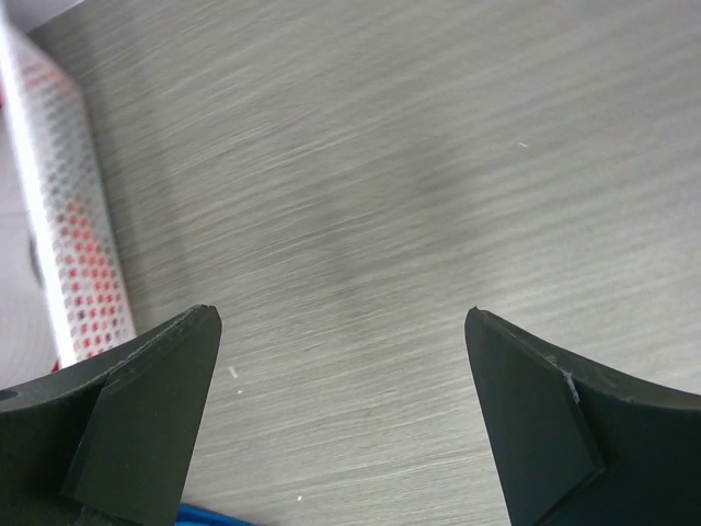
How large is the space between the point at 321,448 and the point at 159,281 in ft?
0.67

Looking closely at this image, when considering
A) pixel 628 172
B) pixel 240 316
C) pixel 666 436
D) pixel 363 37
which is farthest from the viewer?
pixel 240 316

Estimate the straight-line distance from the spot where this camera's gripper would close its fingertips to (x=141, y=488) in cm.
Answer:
7.6

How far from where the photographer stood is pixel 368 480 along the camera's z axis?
0.34 metres

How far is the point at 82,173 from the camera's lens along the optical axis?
0.36 meters

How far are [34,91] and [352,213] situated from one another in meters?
0.25

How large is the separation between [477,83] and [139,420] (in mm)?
311

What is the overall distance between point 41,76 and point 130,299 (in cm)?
19.3

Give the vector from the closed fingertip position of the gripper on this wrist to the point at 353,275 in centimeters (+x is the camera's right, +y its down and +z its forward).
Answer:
(0.5, -1.0, 19.3)

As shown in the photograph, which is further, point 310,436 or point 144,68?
point 144,68

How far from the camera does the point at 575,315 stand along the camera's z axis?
304mm

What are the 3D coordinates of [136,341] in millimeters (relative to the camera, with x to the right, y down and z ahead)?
(-55, 19, 108)

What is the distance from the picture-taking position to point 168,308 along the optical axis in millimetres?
385

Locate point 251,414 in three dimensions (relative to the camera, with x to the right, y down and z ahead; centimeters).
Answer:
(-8.6, 12.8, 36.8)

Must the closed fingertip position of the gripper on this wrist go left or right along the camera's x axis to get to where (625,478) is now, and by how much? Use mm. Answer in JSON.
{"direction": "right", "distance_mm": 46}

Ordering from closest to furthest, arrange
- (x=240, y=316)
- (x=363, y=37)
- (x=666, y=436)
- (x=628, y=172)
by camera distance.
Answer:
(x=666, y=436)
(x=628, y=172)
(x=363, y=37)
(x=240, y=316)

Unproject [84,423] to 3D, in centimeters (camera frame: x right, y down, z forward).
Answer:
(-4.7, 2.8, 7.4)

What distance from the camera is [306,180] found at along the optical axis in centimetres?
35.0

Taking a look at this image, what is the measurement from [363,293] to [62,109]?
0.954 ft

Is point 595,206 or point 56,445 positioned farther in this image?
point 595,206

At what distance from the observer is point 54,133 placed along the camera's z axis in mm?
330

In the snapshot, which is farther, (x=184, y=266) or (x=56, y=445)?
(x=184, y=266)

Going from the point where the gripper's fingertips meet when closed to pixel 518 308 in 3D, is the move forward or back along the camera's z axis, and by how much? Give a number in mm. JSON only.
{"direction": "forward", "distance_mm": 164}

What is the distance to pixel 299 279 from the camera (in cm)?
35.4

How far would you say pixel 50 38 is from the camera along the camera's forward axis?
0.41 metres

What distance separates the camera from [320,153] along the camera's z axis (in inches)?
13.63

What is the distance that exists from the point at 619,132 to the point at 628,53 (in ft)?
0.17
